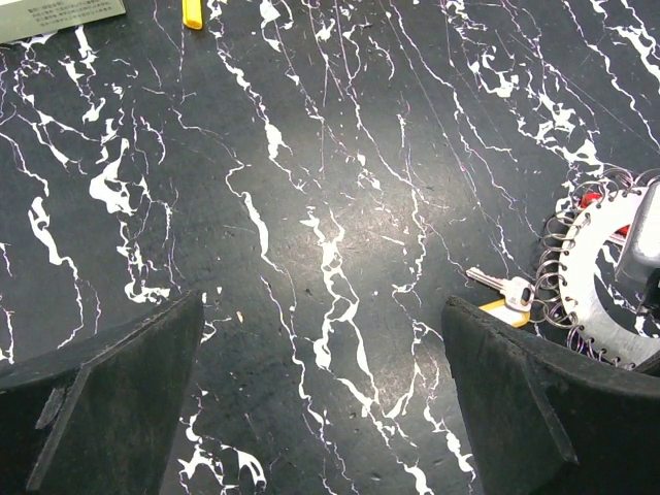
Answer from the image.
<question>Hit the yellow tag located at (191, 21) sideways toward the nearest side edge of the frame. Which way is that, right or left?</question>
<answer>left</answer>
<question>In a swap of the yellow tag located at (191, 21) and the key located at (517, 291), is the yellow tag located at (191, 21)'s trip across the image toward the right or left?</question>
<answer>right</answer>
